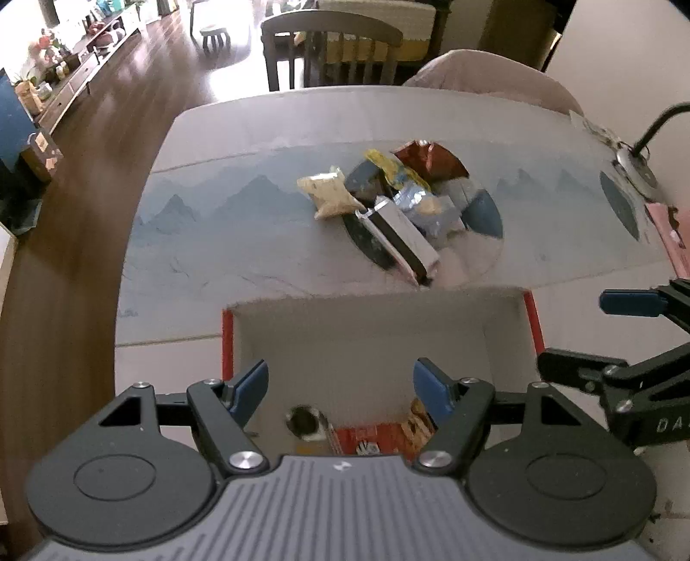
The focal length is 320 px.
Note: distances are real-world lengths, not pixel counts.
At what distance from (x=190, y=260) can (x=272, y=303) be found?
7.60 inches

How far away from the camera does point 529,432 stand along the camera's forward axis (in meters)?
0.06

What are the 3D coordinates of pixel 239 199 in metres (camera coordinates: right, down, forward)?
(-0.143, -0.122, 0.417)

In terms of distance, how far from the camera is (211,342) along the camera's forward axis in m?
0.33

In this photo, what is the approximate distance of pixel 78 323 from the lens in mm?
1051

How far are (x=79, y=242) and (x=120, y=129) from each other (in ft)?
2.94

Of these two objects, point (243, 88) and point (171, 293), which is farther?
point (243, 88)

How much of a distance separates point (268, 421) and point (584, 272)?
19.77 inches

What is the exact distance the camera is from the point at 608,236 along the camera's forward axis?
44.7 centimetres

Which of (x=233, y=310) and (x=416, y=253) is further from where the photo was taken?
(x=416, y=253)

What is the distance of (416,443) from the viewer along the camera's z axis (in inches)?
10.58

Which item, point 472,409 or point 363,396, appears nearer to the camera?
point 472,409

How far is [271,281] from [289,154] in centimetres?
21.3

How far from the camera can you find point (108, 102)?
67.03 inches

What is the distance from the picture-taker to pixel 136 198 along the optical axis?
52.45 inches

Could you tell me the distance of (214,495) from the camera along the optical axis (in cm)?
4.9

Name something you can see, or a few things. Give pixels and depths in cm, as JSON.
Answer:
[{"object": "cardboard box", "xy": [362, 345], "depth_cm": 34.0}]

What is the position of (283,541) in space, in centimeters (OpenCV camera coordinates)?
(-1.0, 4.0, 3.9)
